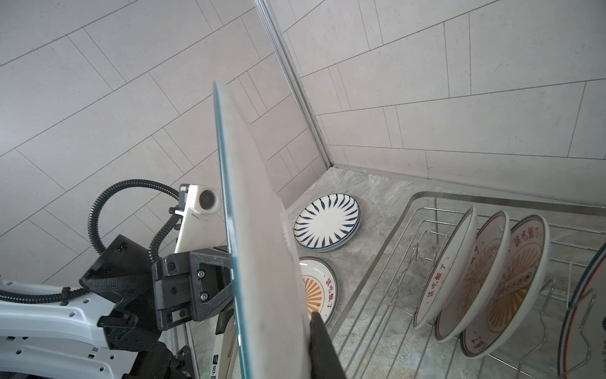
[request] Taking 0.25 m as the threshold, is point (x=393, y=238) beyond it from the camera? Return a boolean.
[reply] True
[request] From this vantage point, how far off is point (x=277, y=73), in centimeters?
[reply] The depth of point (x=277, y=73) is 73.4 cm.
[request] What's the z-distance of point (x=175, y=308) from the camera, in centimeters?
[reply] In camera coordinates, point (x=175, y=308) has a depth of 21.7 cm.
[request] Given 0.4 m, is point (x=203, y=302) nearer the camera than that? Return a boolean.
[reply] True
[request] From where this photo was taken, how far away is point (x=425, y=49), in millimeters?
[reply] Looking through the camera, point (x=425, y=49) is about 422 mm away.
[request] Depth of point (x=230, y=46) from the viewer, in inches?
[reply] Looking through the camera, point (x=230, y=46) is about 25.4 in away.
